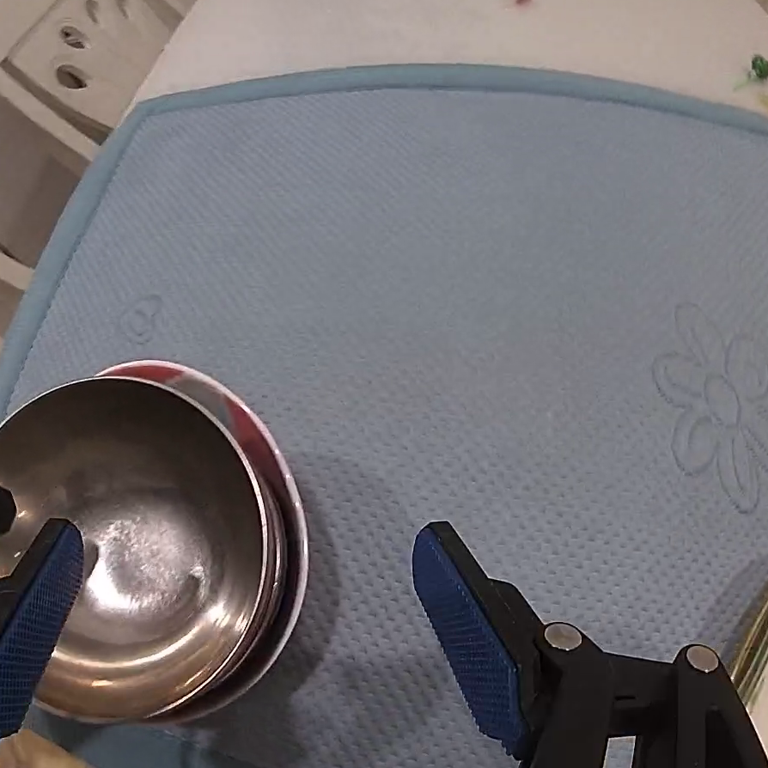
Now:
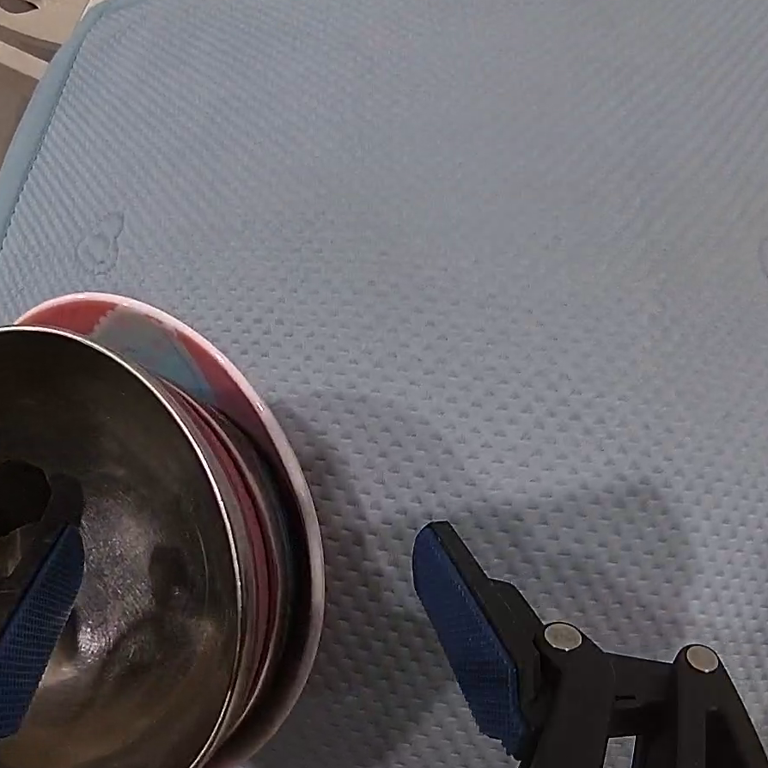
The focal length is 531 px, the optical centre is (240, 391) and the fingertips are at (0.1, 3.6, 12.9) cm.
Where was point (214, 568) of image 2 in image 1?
[231, 568]
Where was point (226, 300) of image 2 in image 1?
[241, 378]
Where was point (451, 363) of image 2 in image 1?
[403, 439]
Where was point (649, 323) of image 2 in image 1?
[553, 418]
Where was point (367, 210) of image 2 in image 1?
[354, 322]
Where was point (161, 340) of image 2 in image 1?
[209, 401]
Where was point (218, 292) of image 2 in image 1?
[236, 371]
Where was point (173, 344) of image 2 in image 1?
[218, 404]
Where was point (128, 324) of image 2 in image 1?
[190, 386]
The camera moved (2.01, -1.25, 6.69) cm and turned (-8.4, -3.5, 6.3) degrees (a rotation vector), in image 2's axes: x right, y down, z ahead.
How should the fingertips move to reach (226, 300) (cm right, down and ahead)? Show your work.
Match in image 1: (241, 378)
Lens distortion: small
With the camera's turn undone = (241, 378) rotated by (8.4, 3.5, -6.3) degrees = (268, 297)
Shift in x = 268 − 226 = 42 px
Pixels from centre = 268 − 240 = 28 px
Depth = (focal length × move right − pixels from centre × move ahead) / shift = (531 × 2.01 − 28 × 6.69) / 42 = (1067.31 − 187.32) / 42 = 879.99 / 42 = 21.0 cm
Right of the camera = (x − centre x) × depth / focal length = (226 − 240) × 21.0 / 531 = -0.6 cm
Down from the camera = (y − centre y) × depth / focal length = (300 − 391) × 21.0 / 531 = -3.6 cm
From the fingertips = (right, down, depth) − fingertips = (-0.6, -3.6, 21.0) − (0.1, 3.6, 12.9) = (-0.7, -7.2, 8.1) cm
Between the fingers? no
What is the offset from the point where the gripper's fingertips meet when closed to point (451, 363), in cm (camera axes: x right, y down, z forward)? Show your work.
Match in image 1: (403, 439)
Lens distortion: too large to triangulate
Depth ≈ 16.8 cm
Right of the camera ≈ 7.1 cm
Down from the camera ≈ -0.9 cm
From the fingertips = (right, down, depth) − fingertips = (7.1, -0.9, 16.8) − (0.1, 3.6, 12.9) = (7.0, -4.5, 3.9) cm
Between the fingers? no
